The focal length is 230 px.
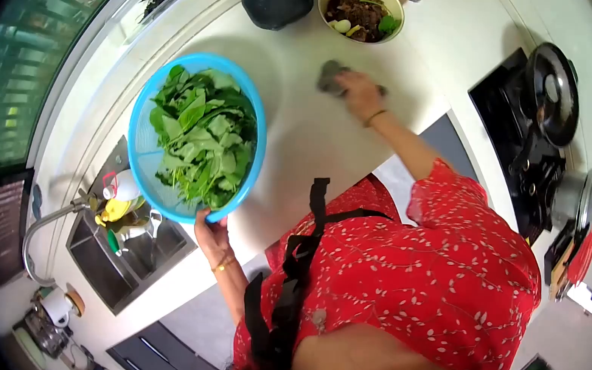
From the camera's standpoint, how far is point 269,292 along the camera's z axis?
257mm

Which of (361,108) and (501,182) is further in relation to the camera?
(501,182)

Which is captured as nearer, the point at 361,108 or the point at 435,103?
the point at 361,108

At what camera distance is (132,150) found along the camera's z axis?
43.3 centimetres

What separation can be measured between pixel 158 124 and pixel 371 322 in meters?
0.519

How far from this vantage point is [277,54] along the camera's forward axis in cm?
49.8

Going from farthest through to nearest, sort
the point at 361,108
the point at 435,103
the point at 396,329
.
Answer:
the point at 435,103, the point at 361,108, the point at 396,329

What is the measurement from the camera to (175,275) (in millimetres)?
622

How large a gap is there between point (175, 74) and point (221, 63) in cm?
10.7

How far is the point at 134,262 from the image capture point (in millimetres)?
804

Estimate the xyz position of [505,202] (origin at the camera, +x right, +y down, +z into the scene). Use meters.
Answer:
(0.680, 0.068, 0.531)

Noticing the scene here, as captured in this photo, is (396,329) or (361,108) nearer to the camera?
(396,329)

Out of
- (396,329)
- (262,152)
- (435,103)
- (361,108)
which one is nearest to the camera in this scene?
(396,329)

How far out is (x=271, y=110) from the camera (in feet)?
1.731

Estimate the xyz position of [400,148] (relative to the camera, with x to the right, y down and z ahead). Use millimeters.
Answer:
(192, -68, 398)

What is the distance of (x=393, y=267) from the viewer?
15.8 centimetres

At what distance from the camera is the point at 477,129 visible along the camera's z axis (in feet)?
1.683

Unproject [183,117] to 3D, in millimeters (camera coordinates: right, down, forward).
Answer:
(-227, -131, 414)

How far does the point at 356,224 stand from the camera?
0.801 ft

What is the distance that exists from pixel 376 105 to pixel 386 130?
3.34 inches

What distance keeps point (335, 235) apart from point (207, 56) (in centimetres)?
40.9

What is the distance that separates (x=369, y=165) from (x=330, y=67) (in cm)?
25.8

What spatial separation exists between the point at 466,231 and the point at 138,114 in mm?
595
